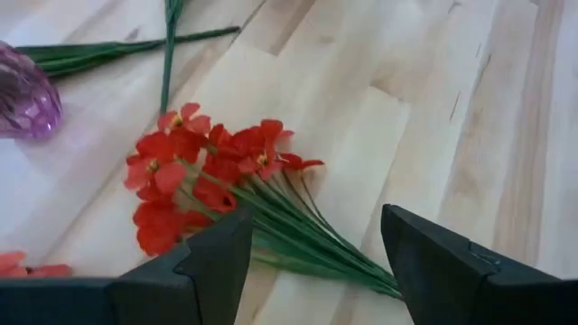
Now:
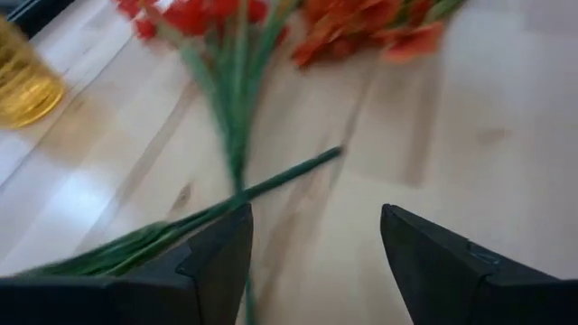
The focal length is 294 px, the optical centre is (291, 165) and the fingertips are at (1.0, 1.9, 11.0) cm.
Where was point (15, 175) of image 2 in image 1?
out of view
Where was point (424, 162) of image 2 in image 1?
[286, 43]
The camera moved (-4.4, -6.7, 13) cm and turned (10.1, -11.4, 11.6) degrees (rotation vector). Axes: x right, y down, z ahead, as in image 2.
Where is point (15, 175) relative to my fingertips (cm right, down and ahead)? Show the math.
In image 1: out of view, so can't triangulate
Estimated depth: about 20.7 cm
Right of the camera: about -19.7 cm
Down from the camera: about 0.8 cm
Offset = (right, down, depth) - fingertips = (-19.7, 0.8, 20.7) - (1.0, 1.9, 11.0) = (-20.7, -1.1, 9.7) cm
Is that point where the fingertips would close? no
